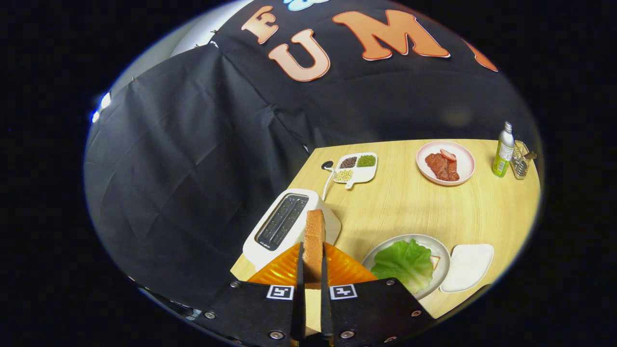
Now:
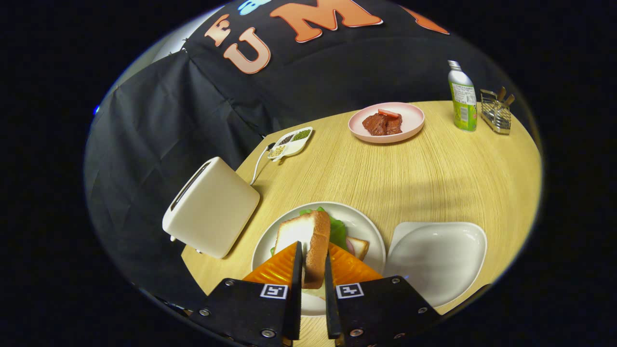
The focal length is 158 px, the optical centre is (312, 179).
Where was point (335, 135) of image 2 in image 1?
[401, 168]
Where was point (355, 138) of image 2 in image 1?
[422, 176]
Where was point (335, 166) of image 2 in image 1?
[410, 201]
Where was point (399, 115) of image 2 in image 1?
[455, 158]
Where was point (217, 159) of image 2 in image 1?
[316, 194]
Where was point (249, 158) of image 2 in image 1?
[303, 173]
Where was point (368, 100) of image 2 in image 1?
[420, 128]
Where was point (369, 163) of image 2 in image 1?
[436, 201]
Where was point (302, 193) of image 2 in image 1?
[385, 224]
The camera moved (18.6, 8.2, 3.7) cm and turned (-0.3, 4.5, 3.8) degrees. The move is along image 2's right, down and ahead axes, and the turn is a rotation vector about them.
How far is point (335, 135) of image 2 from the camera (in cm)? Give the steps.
Same point in image 1: (401, 168)
Lens distortion: too large to triangulate
Depth by eye ≈ 45.3 cm
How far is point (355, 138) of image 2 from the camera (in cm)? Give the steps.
Same point in image 1: (422, 176)
Lens distortion: too large to triangulate
Depth by eye ≈ 39.2 cm
